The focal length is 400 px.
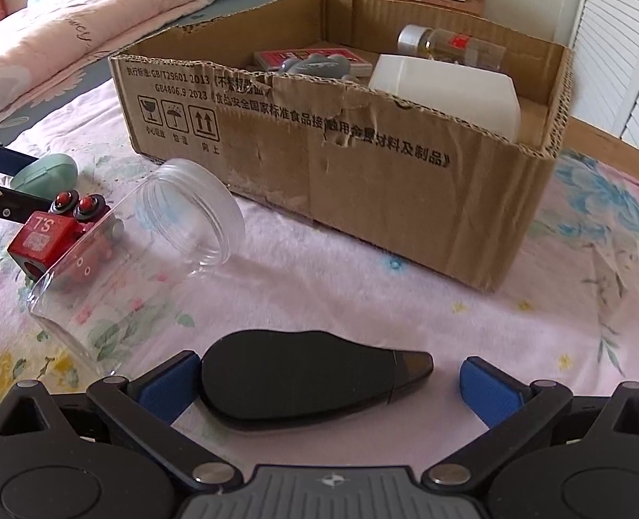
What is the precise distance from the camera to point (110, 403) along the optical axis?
76 mm

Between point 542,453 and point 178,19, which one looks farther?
point 178,19

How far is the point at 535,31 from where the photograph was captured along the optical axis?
1112 millimetres

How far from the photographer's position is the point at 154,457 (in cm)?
6.1

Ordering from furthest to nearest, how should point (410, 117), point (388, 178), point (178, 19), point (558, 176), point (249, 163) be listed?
point (178, 19)
point (558, 176)
point (249, 163)
point (388, 178)
point (410, 117)

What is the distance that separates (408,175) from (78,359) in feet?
0.541

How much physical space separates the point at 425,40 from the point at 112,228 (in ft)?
0.952

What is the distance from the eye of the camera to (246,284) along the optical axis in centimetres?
18.3

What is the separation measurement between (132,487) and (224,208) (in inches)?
4.99

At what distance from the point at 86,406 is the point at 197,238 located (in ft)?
0.356

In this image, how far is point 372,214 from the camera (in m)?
0.178

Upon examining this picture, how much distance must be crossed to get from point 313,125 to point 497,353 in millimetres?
124

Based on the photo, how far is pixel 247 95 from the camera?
171 mm

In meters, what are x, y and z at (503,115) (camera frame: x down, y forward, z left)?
(-0.077, 0.186, -0.096)

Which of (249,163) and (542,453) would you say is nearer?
(542,453)

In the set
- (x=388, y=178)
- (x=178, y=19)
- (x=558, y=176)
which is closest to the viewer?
(x=388, y=178)

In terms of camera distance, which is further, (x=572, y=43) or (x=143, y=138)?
(x=572, y=43)

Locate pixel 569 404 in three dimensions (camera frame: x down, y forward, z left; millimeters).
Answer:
(34, 76, -59)

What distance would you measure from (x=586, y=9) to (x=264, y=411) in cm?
142.1

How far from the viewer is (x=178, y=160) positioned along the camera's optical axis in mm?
162

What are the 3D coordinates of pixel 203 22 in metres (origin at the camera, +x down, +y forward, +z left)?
(-0.181, 0.259, 0.090)

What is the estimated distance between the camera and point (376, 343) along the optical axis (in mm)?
162

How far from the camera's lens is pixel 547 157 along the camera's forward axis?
11.9 centimetres
